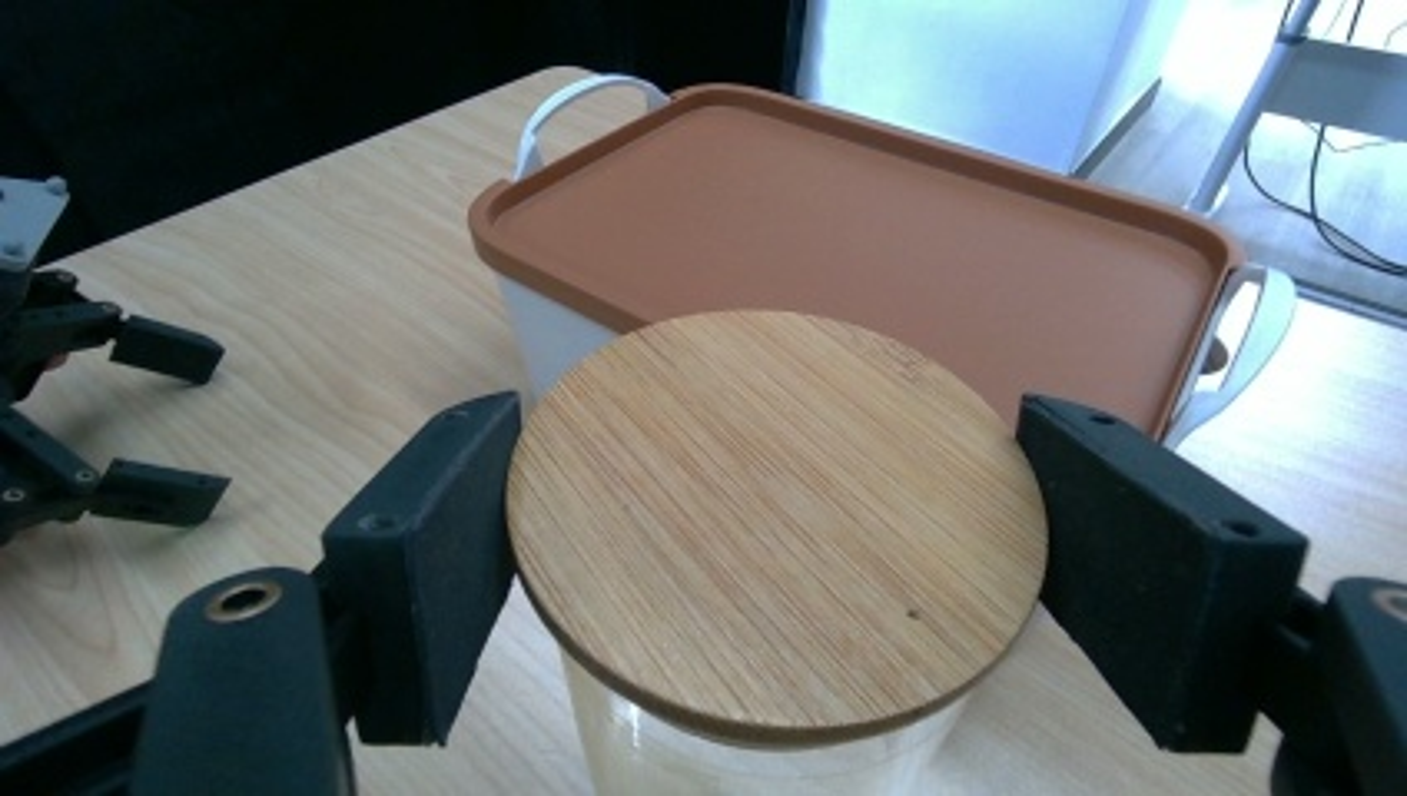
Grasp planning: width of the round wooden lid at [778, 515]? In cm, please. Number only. 5.5
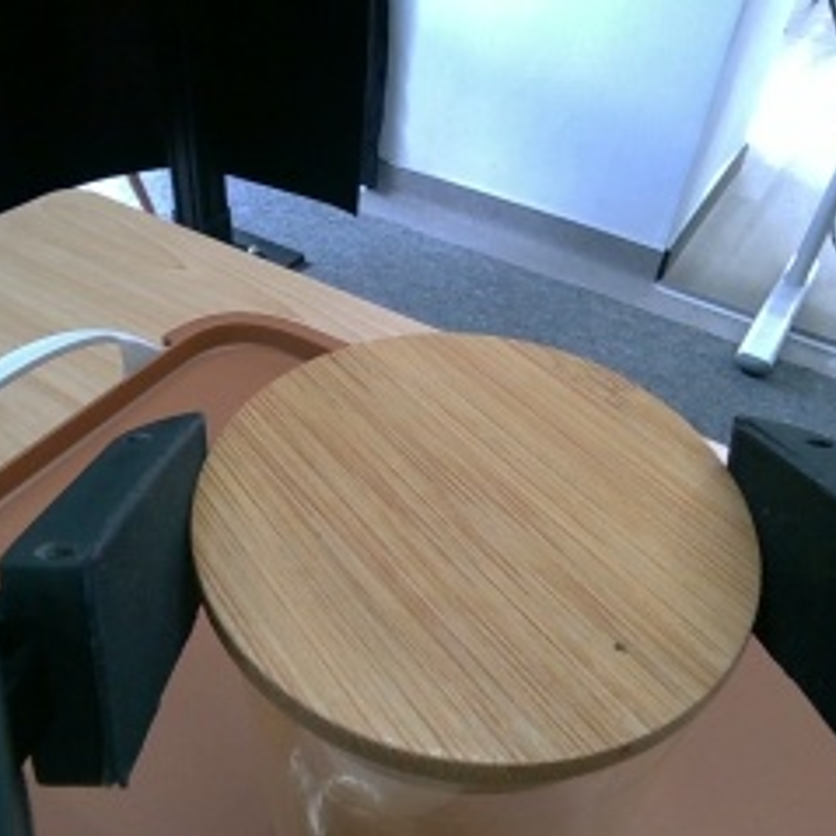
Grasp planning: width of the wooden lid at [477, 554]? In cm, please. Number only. 5.5
